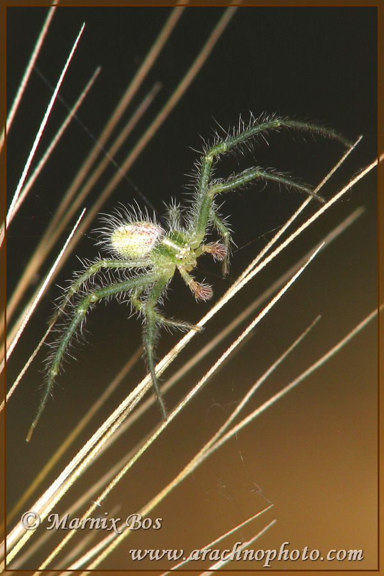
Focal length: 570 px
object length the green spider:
0.7 in.
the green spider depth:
0.9 in.
